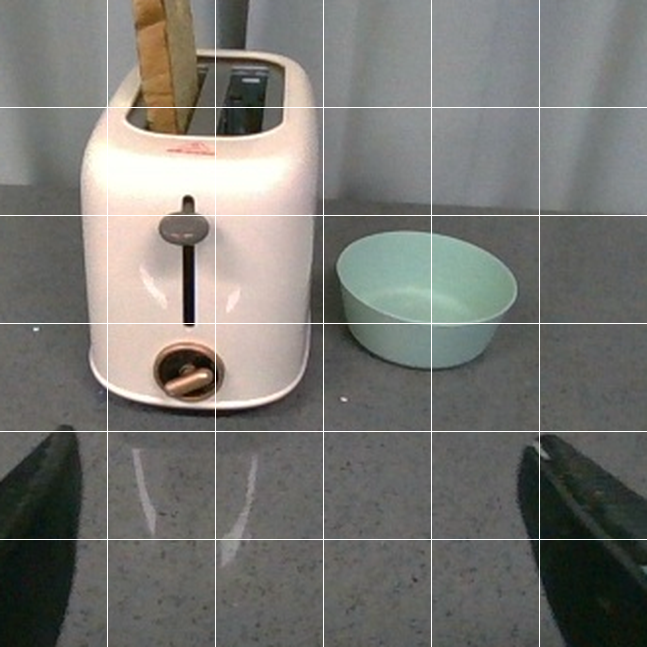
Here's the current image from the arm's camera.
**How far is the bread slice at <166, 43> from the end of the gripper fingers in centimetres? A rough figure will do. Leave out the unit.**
36

